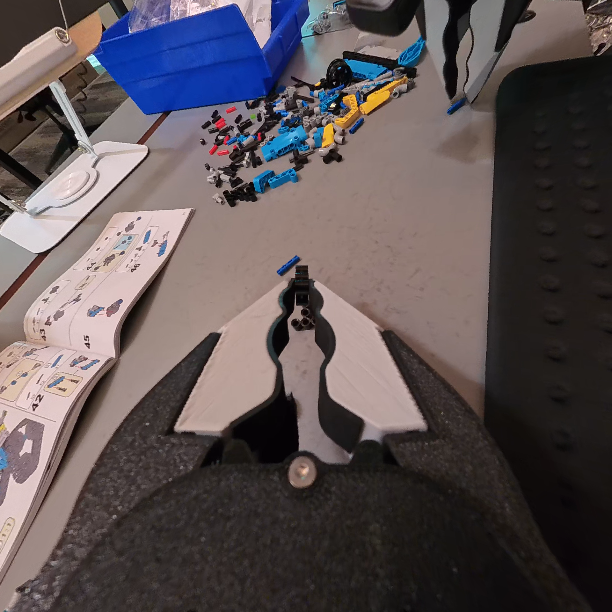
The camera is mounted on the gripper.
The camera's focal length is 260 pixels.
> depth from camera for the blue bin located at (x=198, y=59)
36.8 cm.
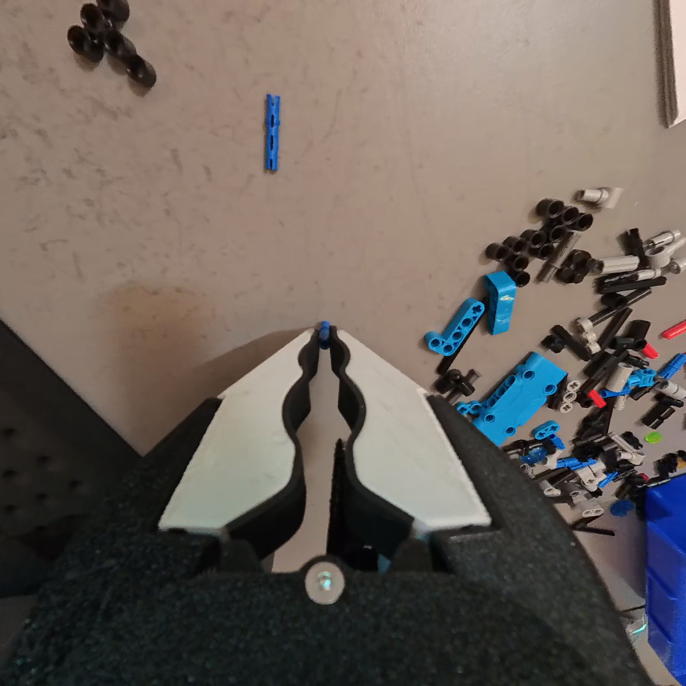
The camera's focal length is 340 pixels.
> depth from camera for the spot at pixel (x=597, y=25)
13.6 cm.
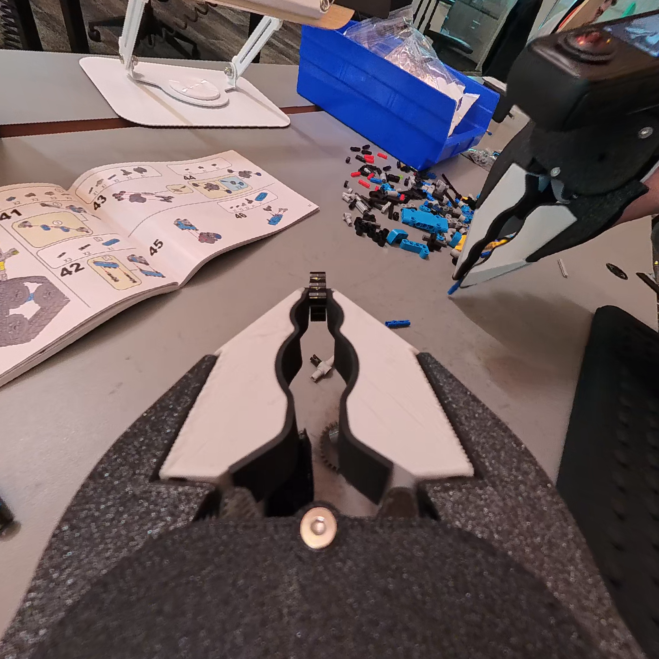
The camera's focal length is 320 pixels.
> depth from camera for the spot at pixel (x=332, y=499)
17.7 cm.
